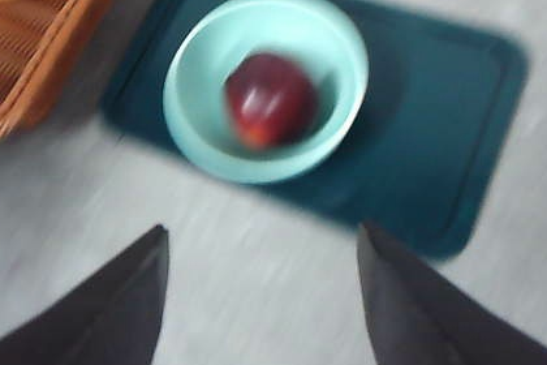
Panning which way, right or left, would bring the dark tray at (x=410, y=168) through the centre of the view before it exits?
Answer:
Right
Would the dark tray at (x=410, y=168) have to move rightward in the picture to reach its centre?
Answer:
No
